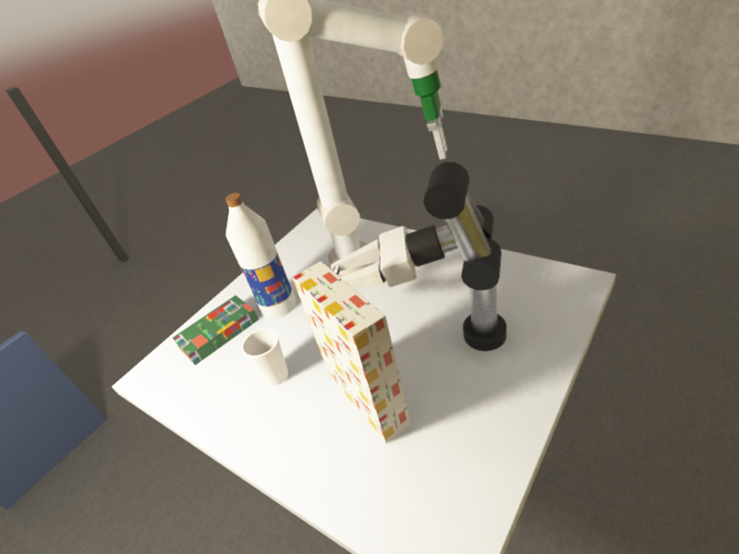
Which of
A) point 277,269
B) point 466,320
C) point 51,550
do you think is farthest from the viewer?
point 51,550

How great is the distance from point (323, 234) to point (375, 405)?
70.5 centimetres

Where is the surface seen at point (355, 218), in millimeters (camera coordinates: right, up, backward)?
(-34, 138, -1120)

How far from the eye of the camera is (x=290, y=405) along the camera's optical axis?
0.932 meters

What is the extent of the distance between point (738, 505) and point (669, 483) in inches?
7.03

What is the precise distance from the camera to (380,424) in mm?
793

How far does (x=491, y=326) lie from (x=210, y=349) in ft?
2.033

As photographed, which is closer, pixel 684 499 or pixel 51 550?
pixel 684 499

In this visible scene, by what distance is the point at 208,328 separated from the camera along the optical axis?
1.095m

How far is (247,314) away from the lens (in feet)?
3.640

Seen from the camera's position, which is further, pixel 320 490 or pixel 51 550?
pixel 51 550

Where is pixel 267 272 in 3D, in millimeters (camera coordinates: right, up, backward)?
(-225, 9, -1050)

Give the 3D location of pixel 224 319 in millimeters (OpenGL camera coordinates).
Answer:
(-337, -98, -1109)

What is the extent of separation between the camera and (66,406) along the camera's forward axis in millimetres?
1970

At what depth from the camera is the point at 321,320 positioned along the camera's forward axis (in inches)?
30.30

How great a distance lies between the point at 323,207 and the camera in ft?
3.674

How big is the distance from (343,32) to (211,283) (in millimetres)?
2142

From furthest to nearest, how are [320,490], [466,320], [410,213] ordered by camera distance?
[410,213] > [466,320] > [320,490]

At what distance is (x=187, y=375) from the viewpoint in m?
1.047

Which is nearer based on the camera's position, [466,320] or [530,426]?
[530,426]

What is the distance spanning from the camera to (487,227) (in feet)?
2.862

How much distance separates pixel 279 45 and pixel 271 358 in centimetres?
59.0

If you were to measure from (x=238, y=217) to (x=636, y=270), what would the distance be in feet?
6.485
